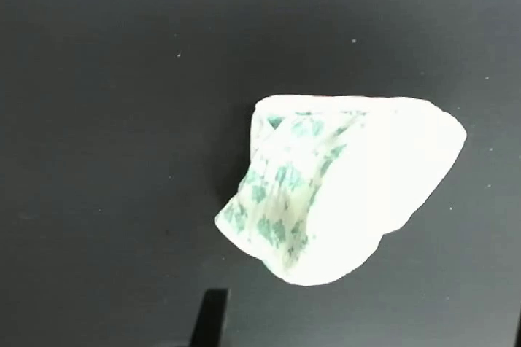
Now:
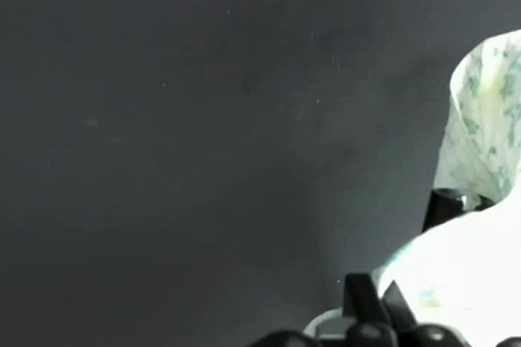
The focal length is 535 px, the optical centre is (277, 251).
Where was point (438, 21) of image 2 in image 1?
hidden
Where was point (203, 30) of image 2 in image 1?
[146, 183]
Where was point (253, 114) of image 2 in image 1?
[168, 252]
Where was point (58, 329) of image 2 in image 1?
out of view
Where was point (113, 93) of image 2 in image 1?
[54, 204]
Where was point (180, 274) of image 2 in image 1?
out of view
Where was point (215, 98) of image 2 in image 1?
[140, 233]
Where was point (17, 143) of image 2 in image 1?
out of view
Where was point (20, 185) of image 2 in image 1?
out of view
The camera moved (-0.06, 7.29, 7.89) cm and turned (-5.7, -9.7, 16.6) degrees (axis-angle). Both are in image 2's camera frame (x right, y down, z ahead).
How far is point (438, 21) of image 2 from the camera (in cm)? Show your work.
Same point in image 1: hidden, so can't triangulate
Depth by eye ≈ 36.3 cm
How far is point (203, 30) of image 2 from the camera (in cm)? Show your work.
Same point in image 1: (146, 183)
Lens distortion: small
Without the rotation = (146, 183) rotated by (5.7, 9.7, -16.6) degrees = (216, 159)
Shift in y = 159 - 30 = 129 px
Pixels from centre = 159 - 251 = -92 px
Depth = (focal length · move down - pixels from centre · move ahead) / shift = (535 · 7.29 - (-92) · 7.89) / 129 = (3900.15 - (-725.88)) / 129 = 4626.03 / 129 = 35.9 cm
